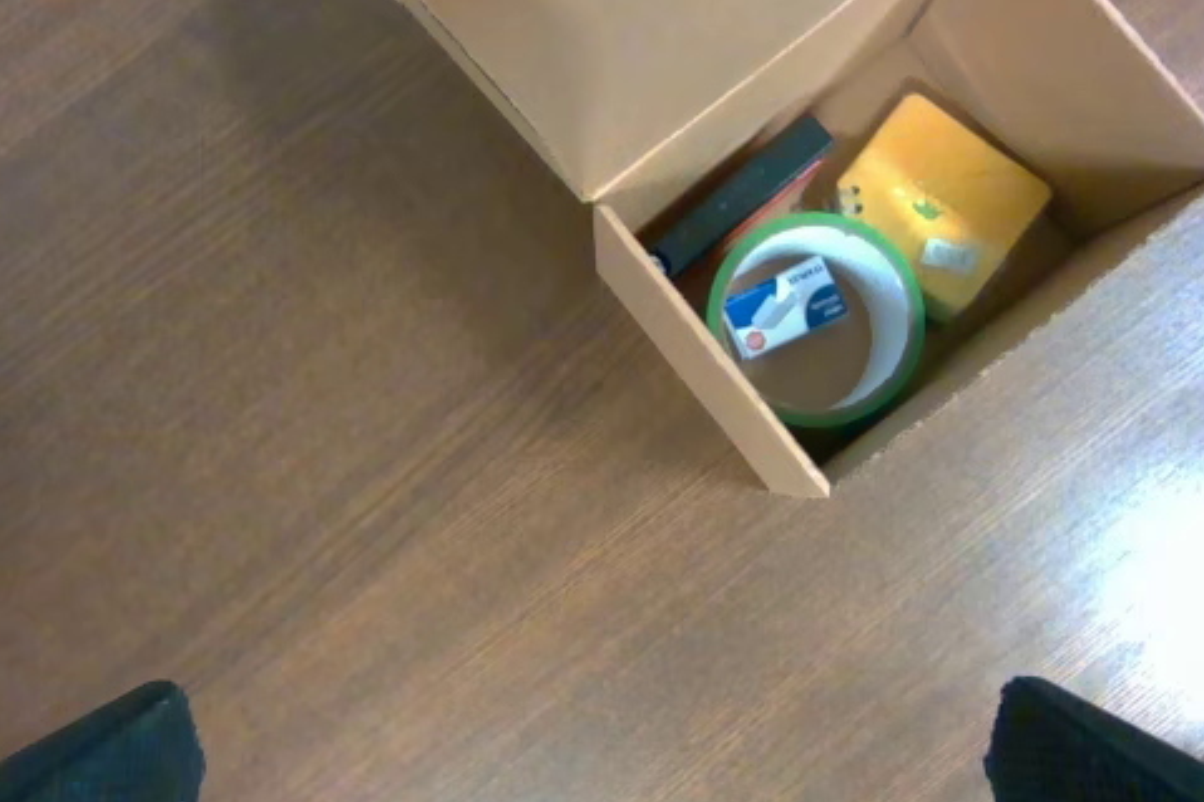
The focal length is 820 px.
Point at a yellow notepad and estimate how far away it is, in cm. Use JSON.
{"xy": [936, 189], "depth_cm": 36.8}
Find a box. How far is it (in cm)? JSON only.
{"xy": [644, 74], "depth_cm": 29.7}
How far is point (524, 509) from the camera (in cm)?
38.5
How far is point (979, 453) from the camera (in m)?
0.384
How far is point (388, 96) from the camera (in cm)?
39.5
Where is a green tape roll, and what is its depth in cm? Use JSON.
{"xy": [868, 265], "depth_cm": 34.8}
